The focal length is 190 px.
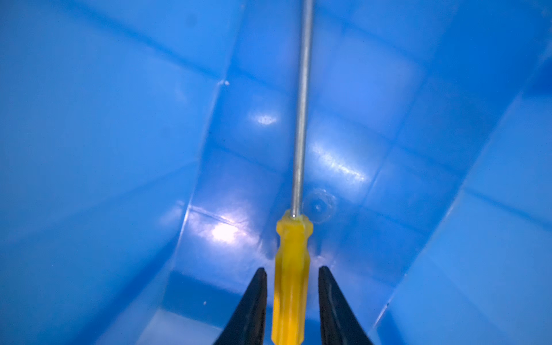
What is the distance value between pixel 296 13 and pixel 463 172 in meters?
0.11

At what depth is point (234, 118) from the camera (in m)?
0.09

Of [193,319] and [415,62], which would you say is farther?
[193,319]

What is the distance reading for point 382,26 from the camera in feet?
0.27

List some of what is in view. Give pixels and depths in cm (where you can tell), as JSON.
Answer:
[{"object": "bin", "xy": [89, 134]}, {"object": "screwdriver", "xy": [292, 239], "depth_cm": 8.8}]

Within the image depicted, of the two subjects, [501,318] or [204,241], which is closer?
[501,318]

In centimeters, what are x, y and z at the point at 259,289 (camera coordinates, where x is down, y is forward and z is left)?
(4.6, 7.7, 1.1)

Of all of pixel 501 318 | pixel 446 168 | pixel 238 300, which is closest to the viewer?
pixel 501 318

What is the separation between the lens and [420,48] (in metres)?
0.08

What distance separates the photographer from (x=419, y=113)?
0.09 metres

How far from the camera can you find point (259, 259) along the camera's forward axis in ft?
0.37

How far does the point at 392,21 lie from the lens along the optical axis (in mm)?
82

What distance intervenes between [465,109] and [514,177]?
0.109 feet

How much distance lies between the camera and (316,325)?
123mm

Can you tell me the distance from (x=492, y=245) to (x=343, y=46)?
0.10m

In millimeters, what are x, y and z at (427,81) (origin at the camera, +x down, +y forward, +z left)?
(-36, 87, -63)

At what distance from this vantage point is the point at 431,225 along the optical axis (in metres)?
0.10

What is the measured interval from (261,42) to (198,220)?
89 millimetres
